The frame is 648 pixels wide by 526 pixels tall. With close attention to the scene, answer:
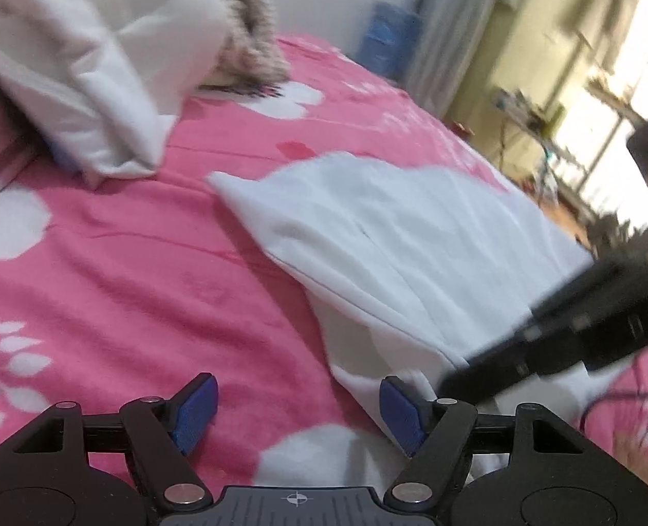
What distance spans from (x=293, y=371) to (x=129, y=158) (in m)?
0.179

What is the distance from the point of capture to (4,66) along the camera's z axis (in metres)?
0.154

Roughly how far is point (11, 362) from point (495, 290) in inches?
12.32

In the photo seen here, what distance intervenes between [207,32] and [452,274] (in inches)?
11.59

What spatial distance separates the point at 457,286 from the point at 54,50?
32.6cm

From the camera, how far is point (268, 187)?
0.250m

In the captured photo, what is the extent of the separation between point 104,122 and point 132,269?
110 millimetres

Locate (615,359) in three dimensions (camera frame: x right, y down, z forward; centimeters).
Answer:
(9.9, 3.0, 9.9)

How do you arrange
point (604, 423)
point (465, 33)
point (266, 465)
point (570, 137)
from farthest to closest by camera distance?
point (570, 137) > point (465, 33) > point (604, 423) > point (266, 465)

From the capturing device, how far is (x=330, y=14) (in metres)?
1.550

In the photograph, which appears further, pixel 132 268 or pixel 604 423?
pixel 604 423

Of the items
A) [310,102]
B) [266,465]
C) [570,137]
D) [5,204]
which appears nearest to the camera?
[266,465]

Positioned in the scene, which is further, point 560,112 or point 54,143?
point 560,112

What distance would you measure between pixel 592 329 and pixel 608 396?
0.236 meters

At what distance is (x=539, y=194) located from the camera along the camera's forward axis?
86.75 inches

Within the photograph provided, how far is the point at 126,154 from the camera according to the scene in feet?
0.753

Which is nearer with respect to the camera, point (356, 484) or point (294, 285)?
point (356, 484)

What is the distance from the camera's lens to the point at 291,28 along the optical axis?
156.4 centimetres

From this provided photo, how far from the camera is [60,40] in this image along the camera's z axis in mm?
176

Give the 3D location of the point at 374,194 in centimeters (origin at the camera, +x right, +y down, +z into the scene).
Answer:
(4.0, -5.4, 29.9)

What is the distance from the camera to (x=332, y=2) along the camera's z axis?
1.504 meters

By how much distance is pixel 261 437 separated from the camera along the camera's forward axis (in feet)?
0.485

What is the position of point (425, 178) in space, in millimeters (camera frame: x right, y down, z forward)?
(99, -83, 360)
